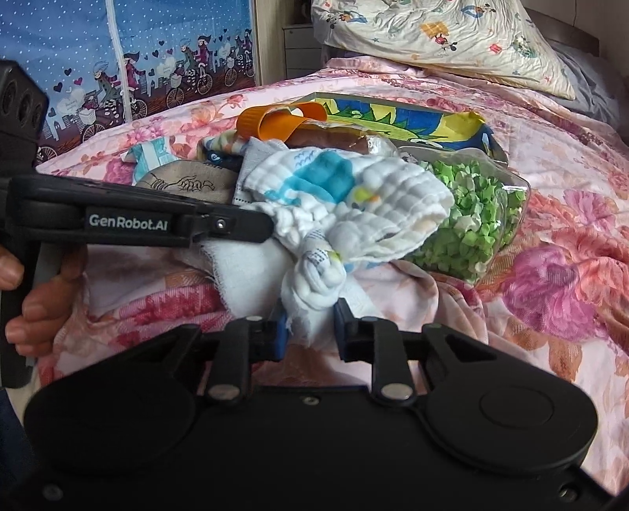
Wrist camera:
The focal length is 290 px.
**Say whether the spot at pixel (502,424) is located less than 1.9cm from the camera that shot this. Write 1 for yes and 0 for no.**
0

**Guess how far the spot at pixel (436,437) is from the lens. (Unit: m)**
0.044m or so.

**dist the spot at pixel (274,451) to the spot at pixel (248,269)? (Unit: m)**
0.116m or so.

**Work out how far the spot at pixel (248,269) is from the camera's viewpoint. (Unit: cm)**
Maybe 15.1cm.

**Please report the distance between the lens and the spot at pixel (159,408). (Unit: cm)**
The depth is 4.9cm.

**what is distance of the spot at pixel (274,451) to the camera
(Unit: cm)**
That's 4.3cm.

